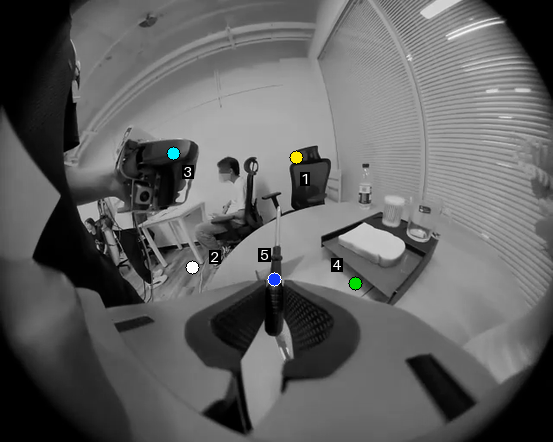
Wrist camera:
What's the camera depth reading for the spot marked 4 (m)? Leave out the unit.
0.248
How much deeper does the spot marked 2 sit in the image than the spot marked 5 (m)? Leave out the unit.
1.436
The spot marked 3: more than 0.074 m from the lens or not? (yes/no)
Yes.
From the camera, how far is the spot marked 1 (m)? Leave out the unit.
1.418
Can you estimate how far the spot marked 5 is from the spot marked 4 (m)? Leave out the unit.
0.246
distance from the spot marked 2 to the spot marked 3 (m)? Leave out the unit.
1.921
